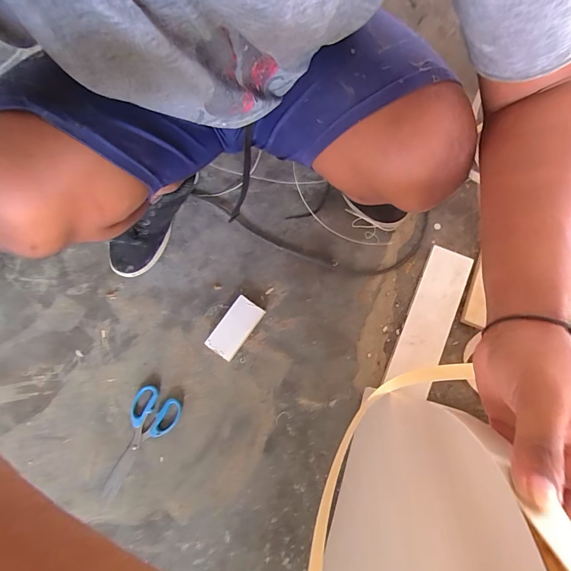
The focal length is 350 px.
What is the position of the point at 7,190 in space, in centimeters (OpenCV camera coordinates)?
(-21.8, -7.5, 27.4)

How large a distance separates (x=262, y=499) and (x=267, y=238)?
459 millimetres

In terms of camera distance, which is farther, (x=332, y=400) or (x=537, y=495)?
(x=332, y=400)

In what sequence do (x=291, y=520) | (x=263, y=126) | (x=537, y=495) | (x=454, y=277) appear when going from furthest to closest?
(x=454, y=277)
(x=291, y=520)
(x=263, y=126)
(x=537, y=495)

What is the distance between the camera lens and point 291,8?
207 mm

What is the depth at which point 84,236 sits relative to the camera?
0.363 meters

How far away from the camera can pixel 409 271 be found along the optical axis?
2.180ft

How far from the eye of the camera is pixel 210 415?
0.610 meters

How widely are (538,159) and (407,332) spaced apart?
1.280 feet

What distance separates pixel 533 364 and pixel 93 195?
14.59 inches

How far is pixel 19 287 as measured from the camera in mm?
679

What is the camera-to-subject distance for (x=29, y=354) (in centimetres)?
66.8

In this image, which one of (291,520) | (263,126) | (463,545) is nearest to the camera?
(463,545)

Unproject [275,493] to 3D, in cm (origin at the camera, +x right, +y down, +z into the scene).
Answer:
(-1.6, 34.3, 57.6)

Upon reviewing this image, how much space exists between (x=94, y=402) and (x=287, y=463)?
36.0 cm

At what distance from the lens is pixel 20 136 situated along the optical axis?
0.278 metres

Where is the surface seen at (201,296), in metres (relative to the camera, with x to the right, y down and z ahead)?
(-0.161, 0.021, 0.667)

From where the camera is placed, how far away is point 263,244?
684 mm

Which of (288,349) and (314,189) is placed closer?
(288,349)

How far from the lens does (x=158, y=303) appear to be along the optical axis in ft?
2.196

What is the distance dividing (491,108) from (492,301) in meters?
0.182

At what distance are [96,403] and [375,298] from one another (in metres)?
0.541
